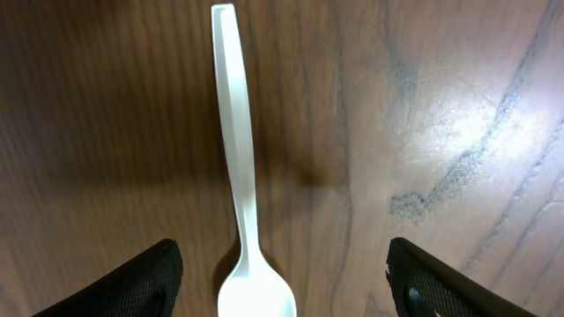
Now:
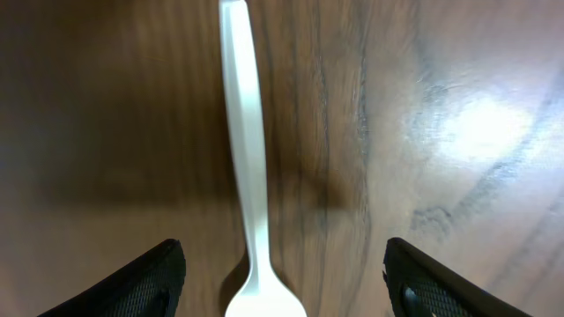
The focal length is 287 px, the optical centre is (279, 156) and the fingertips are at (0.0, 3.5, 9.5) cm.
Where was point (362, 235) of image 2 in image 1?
[344, 220]
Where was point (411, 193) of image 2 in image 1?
[388, 180]
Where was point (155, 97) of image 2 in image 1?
[153, 93]
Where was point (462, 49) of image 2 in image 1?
[428, 48]
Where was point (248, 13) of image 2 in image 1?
[235, 17]
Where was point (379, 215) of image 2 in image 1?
[359, 200]
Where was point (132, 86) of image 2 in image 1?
[133, 83]
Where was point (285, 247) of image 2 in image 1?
[273, 231]
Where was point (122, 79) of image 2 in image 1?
[124, 77]
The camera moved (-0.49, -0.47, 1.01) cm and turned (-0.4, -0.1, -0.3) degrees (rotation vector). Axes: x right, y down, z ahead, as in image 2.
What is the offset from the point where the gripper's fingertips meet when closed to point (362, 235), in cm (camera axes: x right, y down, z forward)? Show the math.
Same point in image 1: (344, 220)
Lens distortion: small
Without the rotation = (344, 220) rotated by (0.4, 0.1, 0.3) degrees = (344, 218)
Shift in x = 344 - 362 = -18 px
Pixels from centre = 344 - 279 = 65 px
Depth = (focal length * move right - pixels from centre * move ahead) / shift = (287 * (-0.49) - 65 * 1.01) / (-18) = (-140.63 - 65.65) / (-18) = -206.28 / (-18) = 11.5 cm
Right of the camera = (x - centre x) * depth / focal length = (362 - 279) * 11.5 / 287 = 3.3 cm
Down from the camera = (y - centre y) * depth / focal length = (235 - 156) * 11.5 / 287 = 3.2 cm
From the fingertips = (right, down, depth) - fingertips = (3.3, 3.2, 11.5) - (0.0, 3.5, 9.5) = (3.3, -0.3, 2.0) cm
Would closing now pinch that exact spot? no
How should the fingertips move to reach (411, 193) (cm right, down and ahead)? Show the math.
Same point in image 1: (388, 180)
Lens distortion: small
Without the rotation = (388, 180) rotated by (0.4, 0.1, 0.3) degrees = (388, 179)
Shift in x = 388 - 411 = -23 px
Pixels from centre = 388 - 279 = 109 px
Depth = (focal length * move right - pixels from centre * move ahead) / shift = (287 * (-0.49) - 109 * 1.01) / (-23) = (-140.63 - 110.09) / (-23) = -250.72 / (-23) = 10.9 cm
Right of the camera = (x - centre x) * depth / focal length = (411 - 279) * 10.9 / 287 = 5.0 cm
Down from the camera = (y - centre y) * depth / focal length = (193 - 156) * 10.9 / 287 = 1.4 cm
From the fingertips = (right, down, depth) - fingertips = (5.0, 1.4, 10.9) - (0.0, 3.5, 9.5) = (5.0, -2.1, 1.4) cm
Would closing now pinch that exact spot? no
